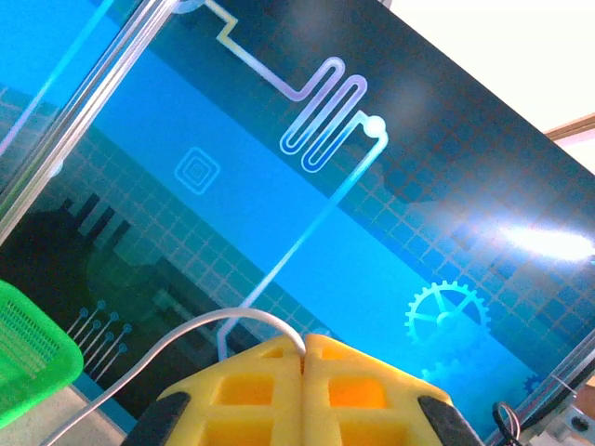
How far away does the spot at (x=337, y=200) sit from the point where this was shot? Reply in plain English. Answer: Looking through the camera, the spot at (x=337, y=200) is about 68.2 centimetres away.
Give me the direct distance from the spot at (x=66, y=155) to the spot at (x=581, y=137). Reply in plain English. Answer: As the crow flies, the spot at (x=66, y=155) to the spot at (x=581, y=137) is 270.1 centimetres.
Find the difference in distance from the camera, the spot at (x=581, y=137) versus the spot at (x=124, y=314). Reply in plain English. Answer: The front-to-back separation from the spot at (x=124, y=314) back to the spot at (x=581, y=137) is 147.1 centimetres.
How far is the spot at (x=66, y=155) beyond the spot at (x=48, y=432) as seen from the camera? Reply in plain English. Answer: Measured from the camera, the spot at (x=66, y=155) sits behind the spot at (x=48, y=432) by 13.6 centimetres.
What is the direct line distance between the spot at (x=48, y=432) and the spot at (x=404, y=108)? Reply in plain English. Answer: The distance from the spot at (x=48, y=432) to the spot at (x=404, y=108) is 83.1 centimetres.
